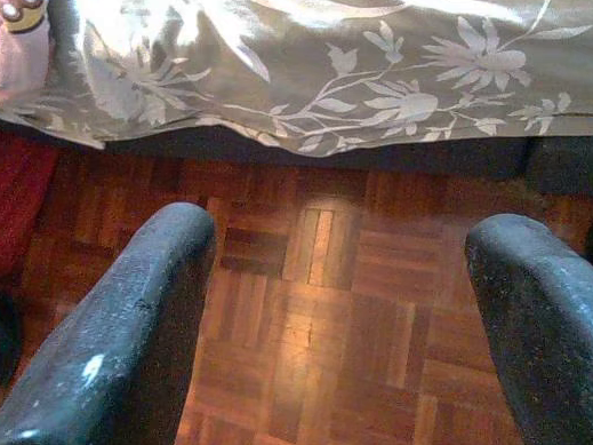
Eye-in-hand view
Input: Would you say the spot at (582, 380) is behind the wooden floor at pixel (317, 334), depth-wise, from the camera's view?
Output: Nope.
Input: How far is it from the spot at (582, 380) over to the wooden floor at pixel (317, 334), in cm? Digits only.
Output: 72.5
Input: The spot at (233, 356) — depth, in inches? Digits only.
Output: 32.3
